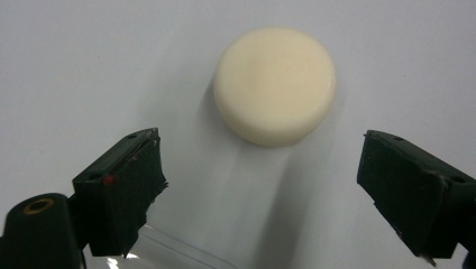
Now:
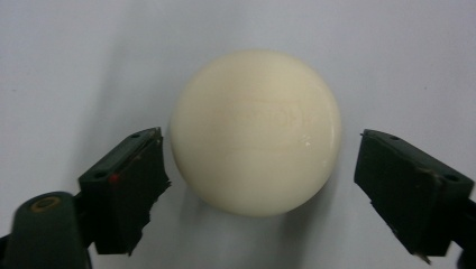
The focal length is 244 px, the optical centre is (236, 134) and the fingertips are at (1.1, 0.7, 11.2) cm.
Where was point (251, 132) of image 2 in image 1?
[272, 74]
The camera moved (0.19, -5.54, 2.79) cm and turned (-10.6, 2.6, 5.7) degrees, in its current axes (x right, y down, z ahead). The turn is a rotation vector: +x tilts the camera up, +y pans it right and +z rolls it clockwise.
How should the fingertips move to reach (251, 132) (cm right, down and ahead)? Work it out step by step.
Match in image 1: (272, 74)
Lens distortion: small
Corrected for the turn = (272, 74) rotated by (10.6, -2.6, -5.7) degrees = (254, 21)
Disparity in y = 21 − 132 = -111 px
Pixels from centre = 21 − 134 = -113 px
Depth = (focal length × move down − pixels from centre × move ahead) ÷ disparity = (244 × (-5.54) − (-113) × 2.79) ÷ (-111) = (-1351.76 − (-315.27)) ÷ (-111) = -1036.49 ÷ (-111) = 9.3 cm
Right of the camera = (x − centre x) × depth ÷ focal length = (251 − 236) × 9.3 ÷ 244 = 0.6 cm
Down from the camera = (y − centre y) × depth ÷ focal length = (132 − 134) × 9.3 ÷ 244 = -0.1 cm
Offset = (right, down, depth) − fingertips = (0.6, -0.1, 9.3) − (1.1, 0.7, 11.2) = (-0.5, -0.8, -1.9) cm
Between the fingers? maybe
